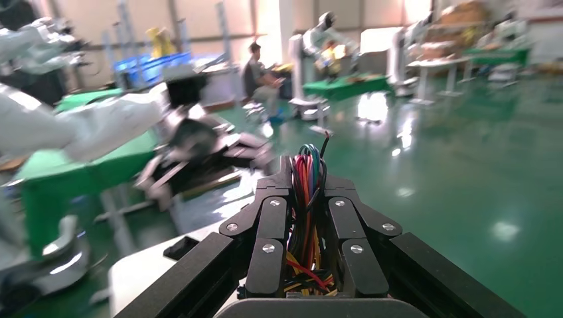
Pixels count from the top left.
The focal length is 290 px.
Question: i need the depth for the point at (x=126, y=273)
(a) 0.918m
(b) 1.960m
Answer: (a)

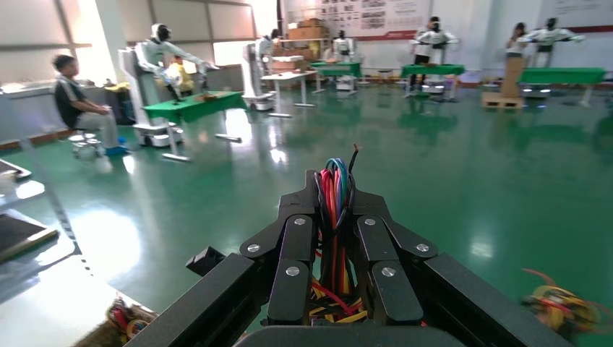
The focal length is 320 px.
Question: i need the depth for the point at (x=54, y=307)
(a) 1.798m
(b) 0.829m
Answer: (b)

